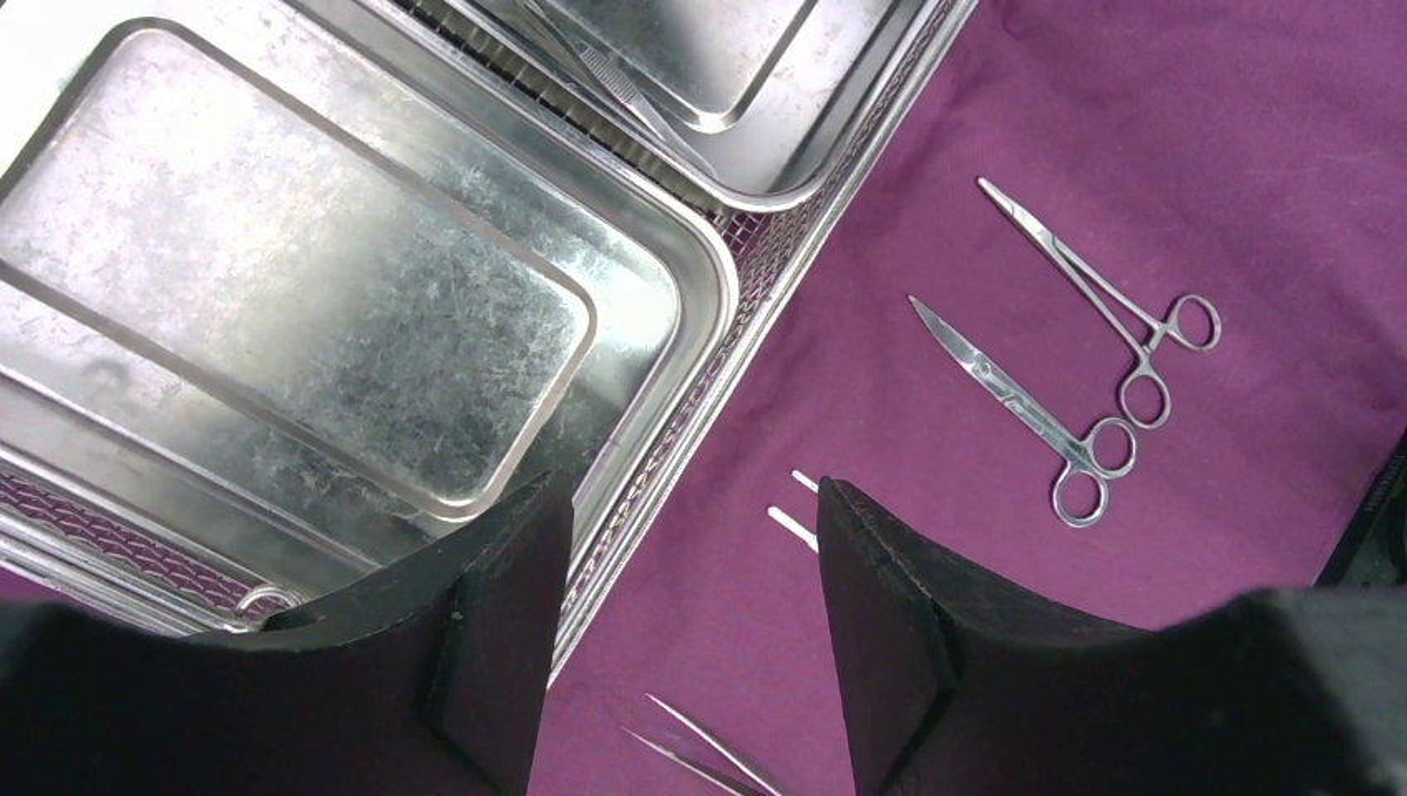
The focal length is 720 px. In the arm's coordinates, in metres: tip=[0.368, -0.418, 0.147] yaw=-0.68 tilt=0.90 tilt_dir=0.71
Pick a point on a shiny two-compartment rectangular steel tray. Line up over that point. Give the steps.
Shiny two-compartment rectangular steel tray: pixel (364, 302)
Where the gripper would land: (644, 465)
Offset right in the image ≈ -0.088 m
Offset up in the image ≈ 0.053 m
Image right, in the arm's axes = (cos(yaw), sin(yaw)) = (cos(-0.68), sin(-0.68)) = (0.778, -0.629)
Image up, in the arm's axes = (-sin(yaw), cos(yaw)) = (0.629, 0.778)
Move = offset right × image right + offset up × image up = -0.088 × (0.778, -0.629) + 0.053 × (0.629, 0.778) = (-0.035, 0.097) m
Goal = tip + move = (0.368, -0.418) + (-0.035, 0.097) = (0.333, -0.321) m
Length of the move = √((-0.035)² + 0.097²) = 0.103 m
Lined up before moving (within 0.02 m)? 0.103 ≥ 0.02, so no
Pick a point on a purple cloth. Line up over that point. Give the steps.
Purple cloth: pixel (1185, 125)
Where the gripper would land: (644, 465)
Offset right in the image ≈ 0.256 m
Offset up in the image ≈ 0.146 m
Image right, in the arm's axes = (cos(yaw), sin(yaw)) = (cos(-0.68), sin(-0.68)) = (0.778, -0.629)
Image up, in the arm's axes = (-sin(yaw), cos(yaw)) = (0.629, 0.778)
Move = offset right × image right + offset up × image up = 0.256 × (0.778, -0.629) + 0.146 × (0.629, 0.778) = (0.291, -0.047) m
Goal = tip + move = (0.368, -0.418) + (0.291, -0.047) = (0.659, -0.465) m
Length of the move = √(0.291² + (-0.047)²) = 0.295 m
Lined up before moving (within 0.02 m)? 0.295 ≥ 0.02, so no
